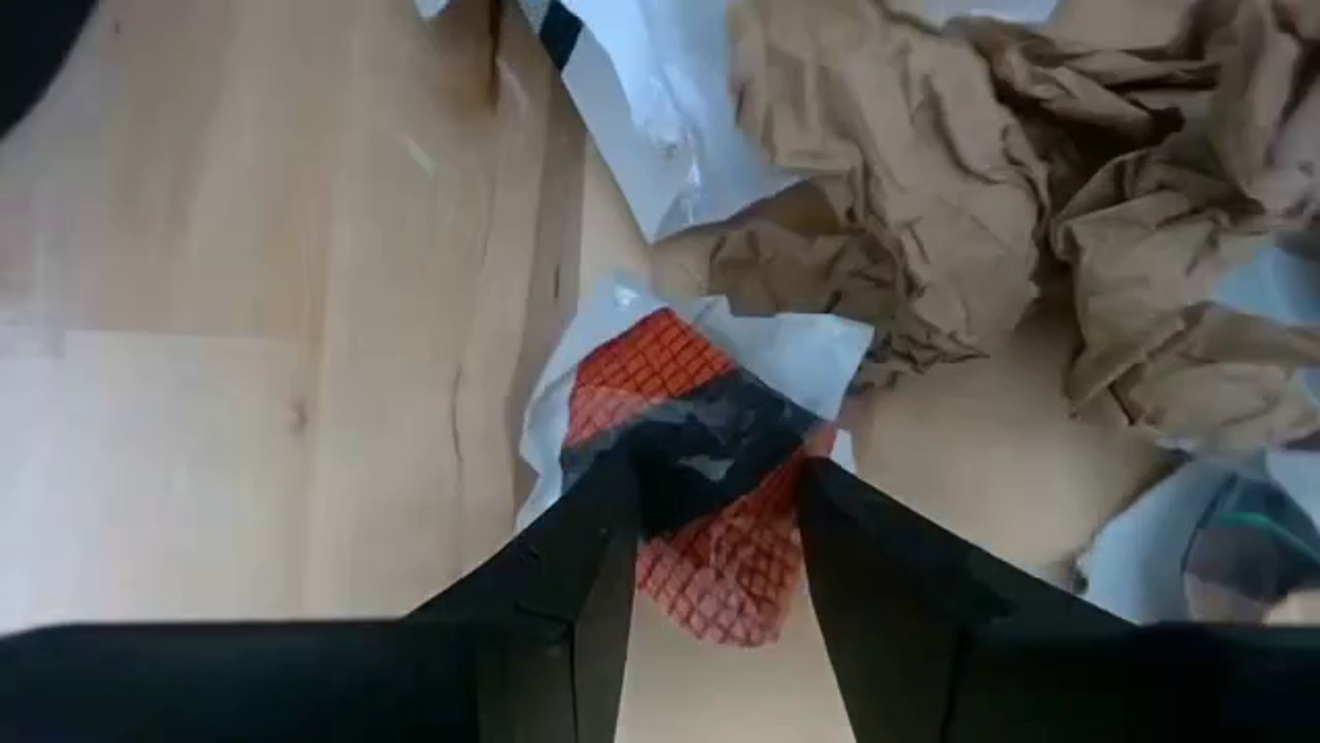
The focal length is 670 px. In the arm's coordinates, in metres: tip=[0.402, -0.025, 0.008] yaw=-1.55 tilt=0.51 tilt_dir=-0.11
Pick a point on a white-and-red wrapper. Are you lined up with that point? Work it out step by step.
White-and-red wrapper: pixel (710, 578)
Spot straight below the gripper: (726, 495)
Error right in the picture: about -0.003 m
Error up in the picture: about -0.013 m
Picture right, in the arm's axes = (cos(yaw), sin(yaw)) = (cos(-1.55), sin(-1.55)) = (0.021, -1.000)
Picture up, in the arm's axes = (-sin(yaw), cos(yaw)) = (1.000, 0.021)
Move = error right * picture right + error up * picture up = -0.003 * (0.021, -1.000) + (-0.013) * (1.000, 0.021) = (-0.013, 0.003) m
Goal = tip + move = (0.402, -0.025) + (-0.013, 0.003) = (0.389, -0.022) m
Length of the move = sqrt((-0.013)^2 + 0.003^2) = 0.013 m
Lined up (within 0.02 m)? 0.013 < 0.02, so yes
